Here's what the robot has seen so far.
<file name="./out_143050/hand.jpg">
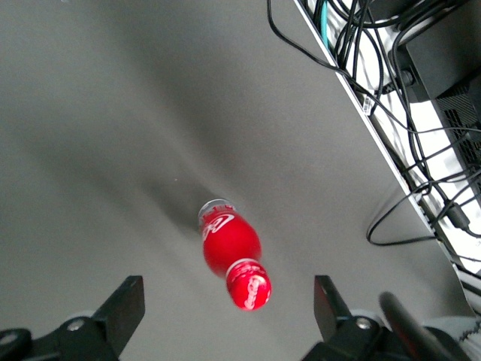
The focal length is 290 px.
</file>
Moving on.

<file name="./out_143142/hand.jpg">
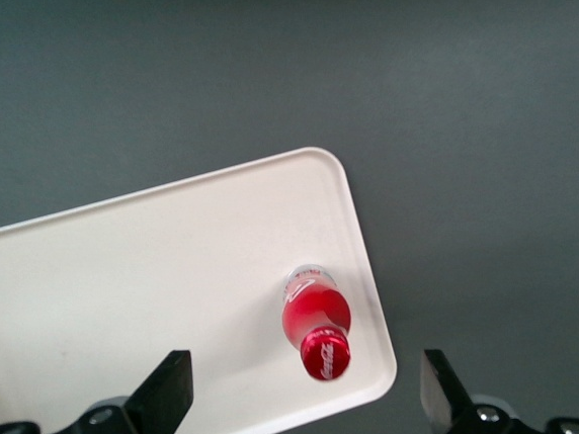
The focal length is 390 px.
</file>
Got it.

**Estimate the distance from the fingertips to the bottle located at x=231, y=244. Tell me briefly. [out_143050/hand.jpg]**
Close to 2.9 inches.

